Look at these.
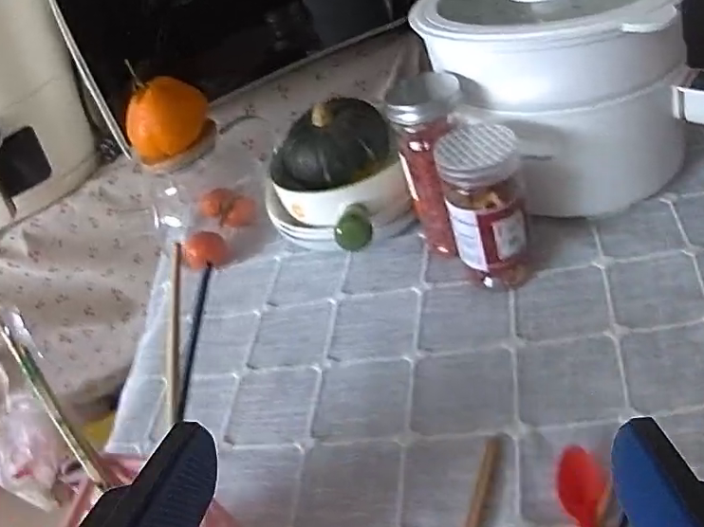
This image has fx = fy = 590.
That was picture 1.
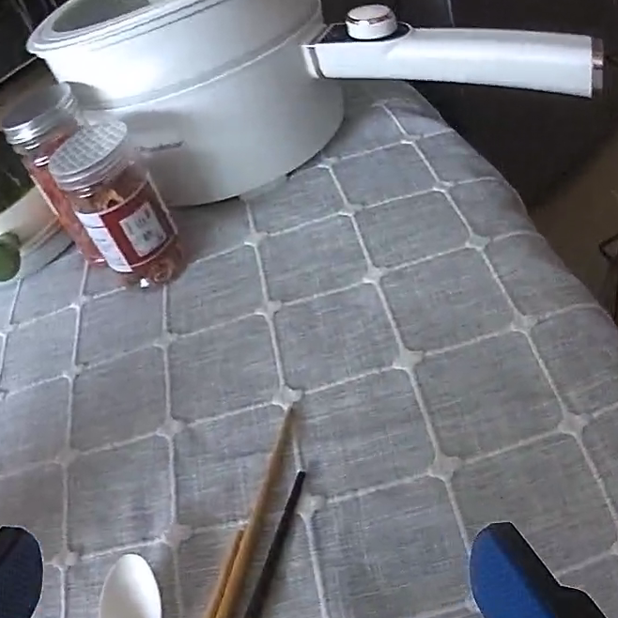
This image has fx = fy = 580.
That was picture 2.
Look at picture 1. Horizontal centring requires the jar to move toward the left.
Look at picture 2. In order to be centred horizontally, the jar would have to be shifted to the right.
